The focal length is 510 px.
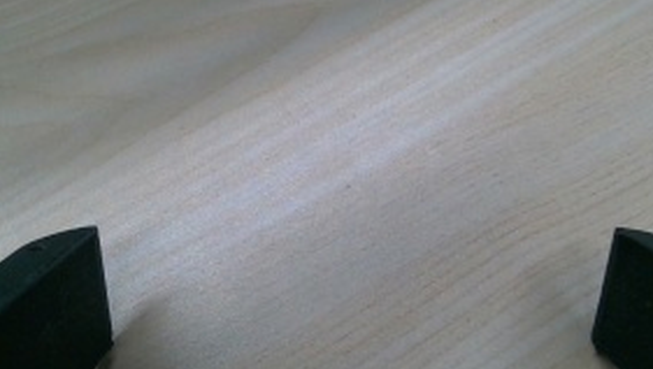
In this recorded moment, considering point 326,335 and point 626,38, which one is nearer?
point 326,335

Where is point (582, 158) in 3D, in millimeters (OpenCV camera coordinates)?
(78, -8, 158)

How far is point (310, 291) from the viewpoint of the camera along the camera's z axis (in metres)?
0.136

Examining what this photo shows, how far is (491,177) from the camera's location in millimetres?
154

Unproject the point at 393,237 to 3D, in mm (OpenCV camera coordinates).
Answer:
(19, 15, 144)

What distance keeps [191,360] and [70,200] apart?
2.53 inches

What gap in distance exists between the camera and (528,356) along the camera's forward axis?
0.417 ft

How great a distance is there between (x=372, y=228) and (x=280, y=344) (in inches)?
1.65

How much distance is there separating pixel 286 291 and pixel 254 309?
0.010 metres

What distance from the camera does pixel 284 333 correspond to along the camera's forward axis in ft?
0.425

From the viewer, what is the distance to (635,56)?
180 millimetres

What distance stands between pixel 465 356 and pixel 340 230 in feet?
0.155

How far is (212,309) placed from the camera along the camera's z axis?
13.2 centimetres

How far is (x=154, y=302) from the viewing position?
0.132 m

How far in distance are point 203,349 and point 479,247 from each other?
8.0cm

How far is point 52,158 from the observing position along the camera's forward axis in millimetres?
158

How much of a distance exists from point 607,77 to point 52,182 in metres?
0.184

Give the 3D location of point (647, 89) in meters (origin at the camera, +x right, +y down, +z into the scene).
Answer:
(0.105, -0.031, 0.172)

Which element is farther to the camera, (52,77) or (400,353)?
(52,77)

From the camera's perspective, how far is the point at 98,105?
0.169m
